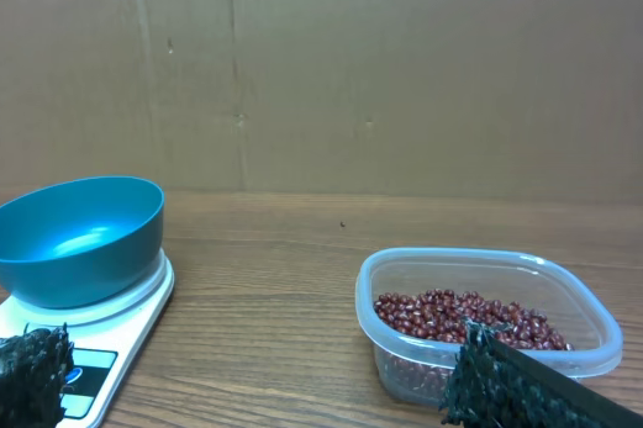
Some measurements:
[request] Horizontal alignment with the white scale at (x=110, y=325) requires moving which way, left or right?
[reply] Pretty sure it's left.
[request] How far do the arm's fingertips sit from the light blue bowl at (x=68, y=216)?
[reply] It measures 40.6 centimeters.
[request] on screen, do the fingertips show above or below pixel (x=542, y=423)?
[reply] The fingertips appear above pixel (x=542, y=423) in the photo.
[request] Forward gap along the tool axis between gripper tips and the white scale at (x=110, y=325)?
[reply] Around 19.6 centimeters to go.
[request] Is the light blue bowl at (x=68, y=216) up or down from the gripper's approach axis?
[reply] Move down.
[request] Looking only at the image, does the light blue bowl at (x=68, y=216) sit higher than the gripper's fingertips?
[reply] Yes.
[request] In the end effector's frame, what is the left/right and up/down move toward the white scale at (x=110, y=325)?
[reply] Move the gripper 13.6 centimeters to the left and 16.5 centimeters down.
